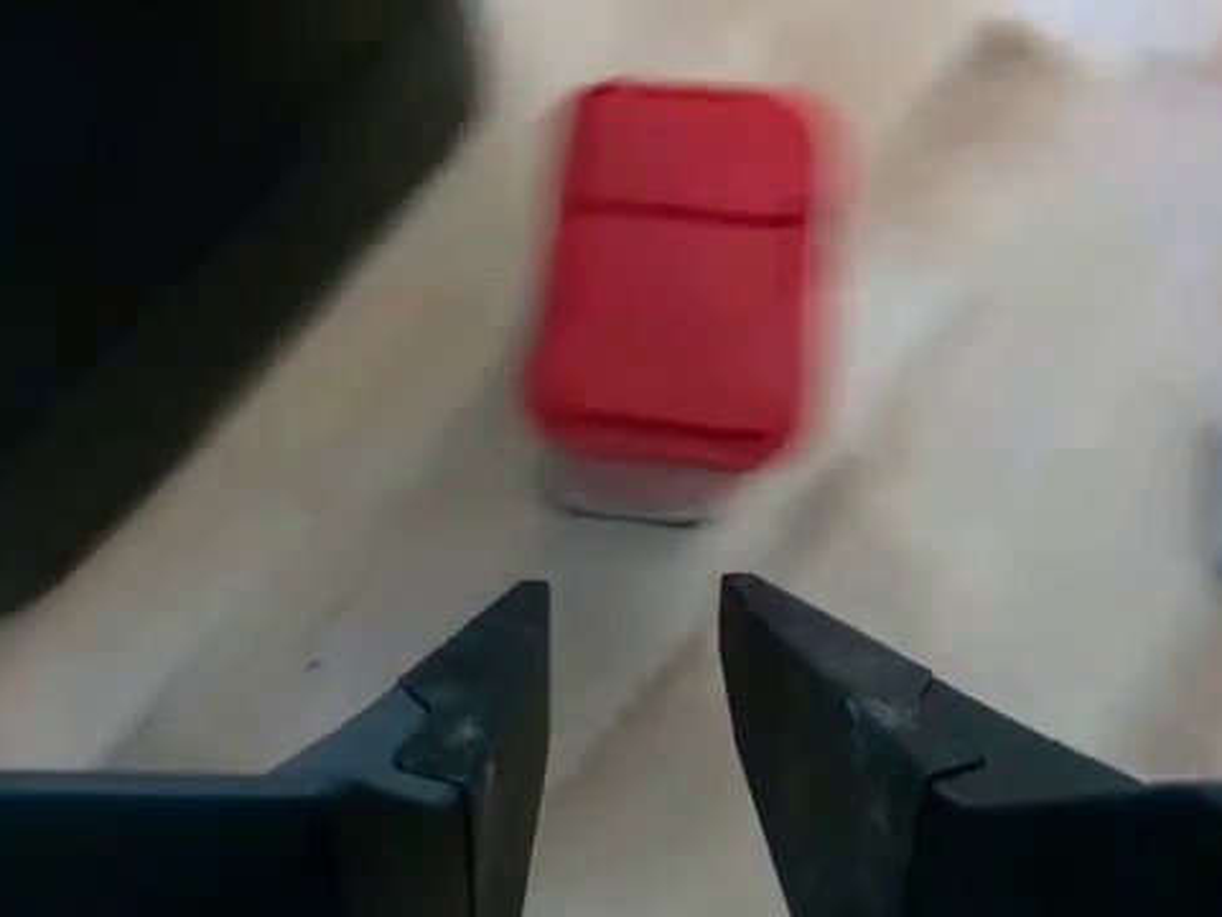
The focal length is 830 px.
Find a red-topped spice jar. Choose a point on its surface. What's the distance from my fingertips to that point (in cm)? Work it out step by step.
Where the fingertips would meet: at (626, 611), depth ~ 11.0 cm
Red-topped spice jar: at (678, 266), depth ~ 13.5 cm
Forward = object depth - fingertip depth = 13.5 - 11.0 = 2.5 cm
Right of the fingertips ~ 1.1 cm
Down from the fingertips ~ -5.2 cm
Straight-line distance = sqrt(forward**2 + right**2 + down**2) = sqrt(2.5**2 + 1.1**2 + (-5.2)**2) = 5.9 cm
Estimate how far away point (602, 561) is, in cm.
21.1
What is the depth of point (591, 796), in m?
0.20
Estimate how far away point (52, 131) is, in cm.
12.5
